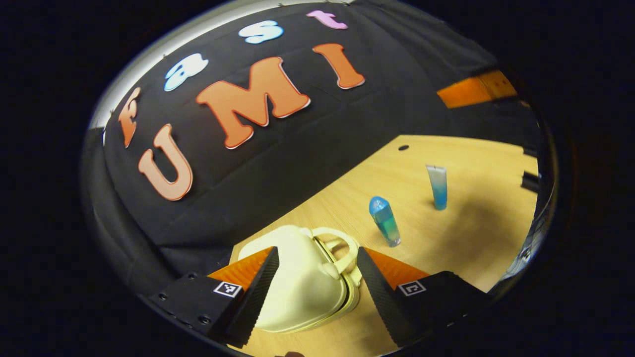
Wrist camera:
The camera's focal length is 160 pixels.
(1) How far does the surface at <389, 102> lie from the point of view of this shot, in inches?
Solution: Looks like 27.5in.
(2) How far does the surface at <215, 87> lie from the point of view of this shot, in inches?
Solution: Looks like 17.3in.
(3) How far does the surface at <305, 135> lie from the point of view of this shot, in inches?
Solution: Looks like 25.4in.
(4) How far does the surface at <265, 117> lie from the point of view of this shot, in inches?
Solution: Looks like 21.9in.
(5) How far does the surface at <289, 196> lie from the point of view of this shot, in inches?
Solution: Looks like 28.4in.
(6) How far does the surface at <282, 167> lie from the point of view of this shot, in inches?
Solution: Looks like 26.2in.
